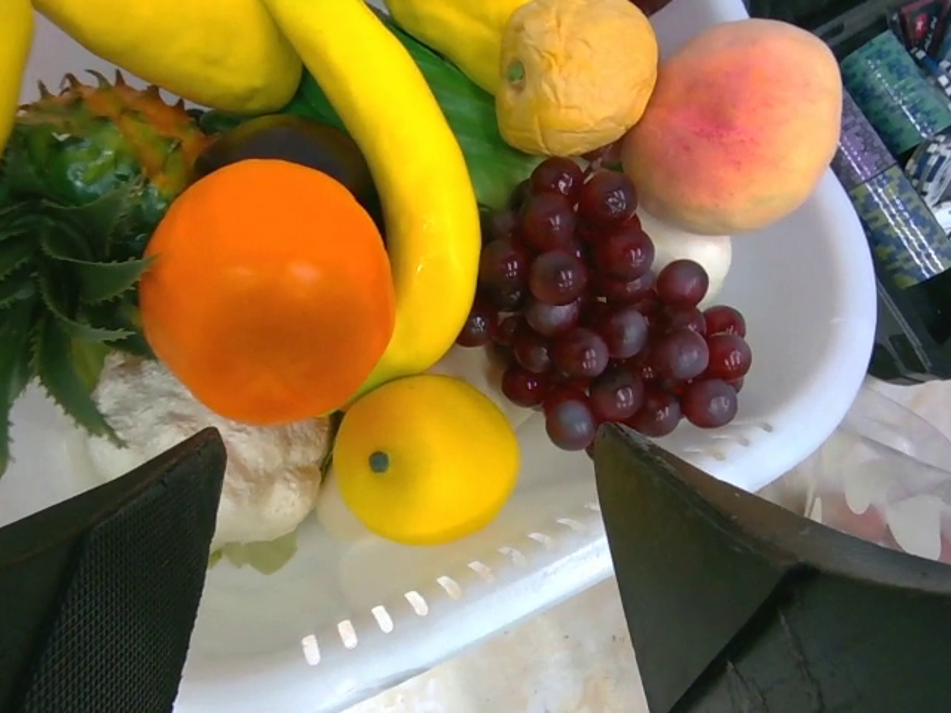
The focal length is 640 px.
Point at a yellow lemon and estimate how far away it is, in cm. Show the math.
Location: (428, 459)
Edge pixels: (333, 459), (519, 459)
Span in the image = 519 - 333 = 186 px
Real span ≈ 6.6 cm
Depth = focal length * real span / span in the image = 640 * 6.6 / 186 = 22.7 cm
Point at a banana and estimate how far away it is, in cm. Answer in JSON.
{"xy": [403, 195], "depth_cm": 22.1}
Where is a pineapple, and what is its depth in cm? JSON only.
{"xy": [70, 223], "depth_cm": 20.5}
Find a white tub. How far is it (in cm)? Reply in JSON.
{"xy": [800, 431], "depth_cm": 23.2}
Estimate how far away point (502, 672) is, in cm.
34.2
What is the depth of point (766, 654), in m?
0.077
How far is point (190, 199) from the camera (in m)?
0.178
